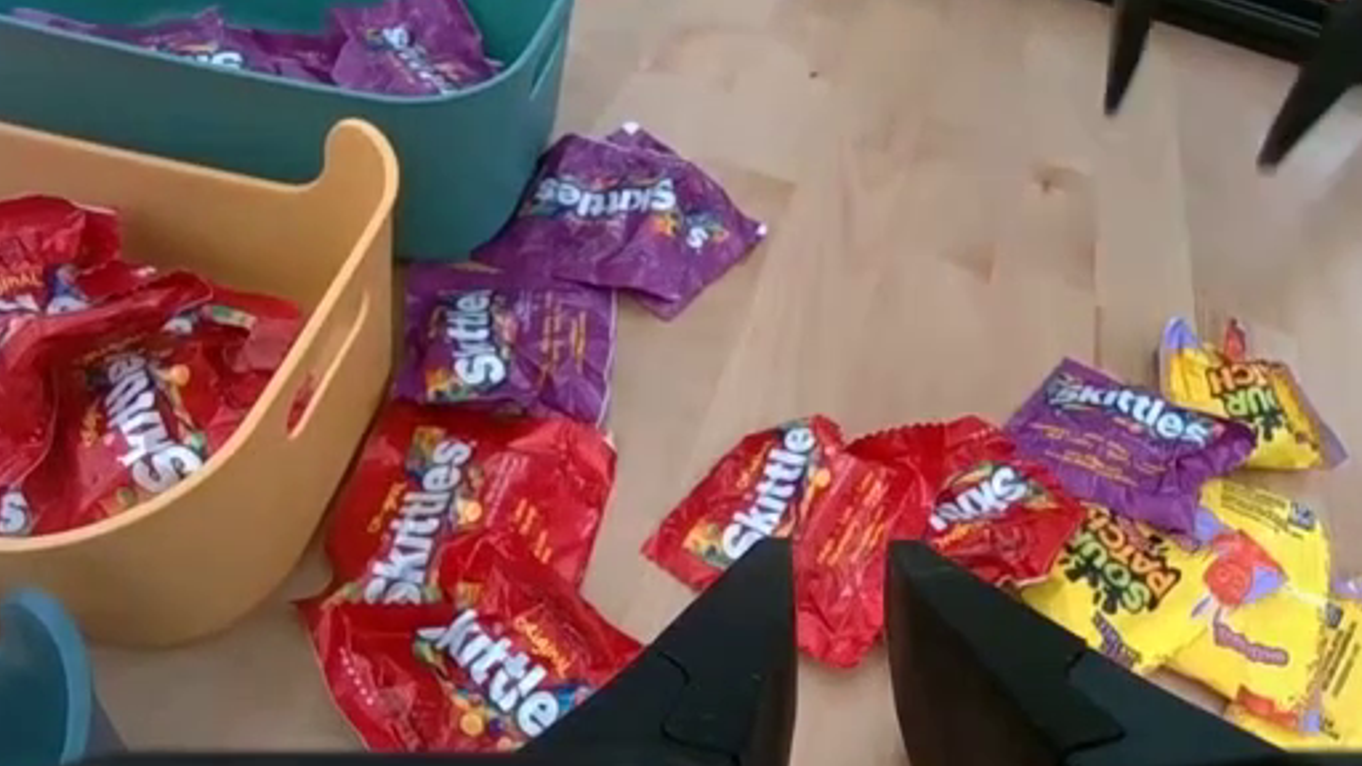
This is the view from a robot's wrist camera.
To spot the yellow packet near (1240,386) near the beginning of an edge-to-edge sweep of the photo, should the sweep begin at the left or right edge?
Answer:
right
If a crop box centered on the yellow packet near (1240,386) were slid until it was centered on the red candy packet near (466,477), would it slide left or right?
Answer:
left
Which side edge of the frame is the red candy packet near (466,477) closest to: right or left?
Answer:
left
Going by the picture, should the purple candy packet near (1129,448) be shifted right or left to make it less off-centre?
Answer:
left
